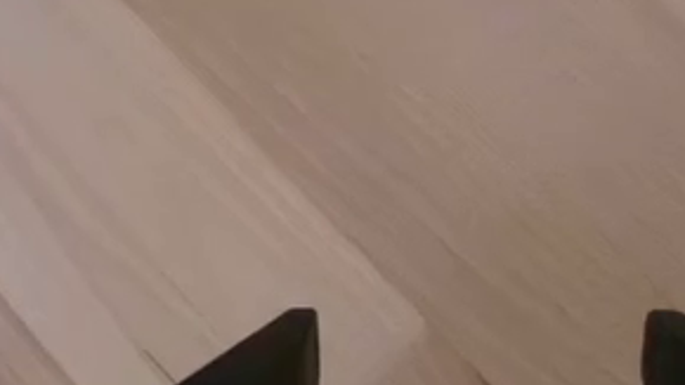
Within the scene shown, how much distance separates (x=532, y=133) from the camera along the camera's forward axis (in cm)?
18.6

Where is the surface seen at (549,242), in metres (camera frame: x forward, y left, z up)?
(0.185, -0.051, -0.012)

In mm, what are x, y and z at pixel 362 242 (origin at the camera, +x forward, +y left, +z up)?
(204, -6, -13)

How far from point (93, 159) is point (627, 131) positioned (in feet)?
0.50

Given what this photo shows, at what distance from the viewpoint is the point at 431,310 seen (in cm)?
19.7

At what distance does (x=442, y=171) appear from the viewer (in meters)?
0.20

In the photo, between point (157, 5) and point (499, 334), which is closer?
point (499, 334)

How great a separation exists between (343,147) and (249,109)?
0.098 feet

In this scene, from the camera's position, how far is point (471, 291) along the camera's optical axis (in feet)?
0.63

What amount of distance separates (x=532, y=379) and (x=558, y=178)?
0.05 metres

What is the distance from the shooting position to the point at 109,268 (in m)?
0.23

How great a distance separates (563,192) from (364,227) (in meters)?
0.05

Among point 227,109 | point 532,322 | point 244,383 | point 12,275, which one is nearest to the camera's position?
point 244,383

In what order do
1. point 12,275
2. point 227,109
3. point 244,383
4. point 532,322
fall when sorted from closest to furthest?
point 244,383 → point 532,322 → point 227,109 → point 12,275

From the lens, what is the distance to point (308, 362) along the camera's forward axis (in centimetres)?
9.4

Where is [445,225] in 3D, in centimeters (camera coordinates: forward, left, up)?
(19.5, -2.7, -0.9)

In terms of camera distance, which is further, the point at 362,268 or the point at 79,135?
the point at 79,135

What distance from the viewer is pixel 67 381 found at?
0.24 metres

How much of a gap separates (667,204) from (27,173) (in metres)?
0.19

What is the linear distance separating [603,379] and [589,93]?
0.07 metres

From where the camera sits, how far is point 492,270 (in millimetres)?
190

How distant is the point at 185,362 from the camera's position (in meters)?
0.23
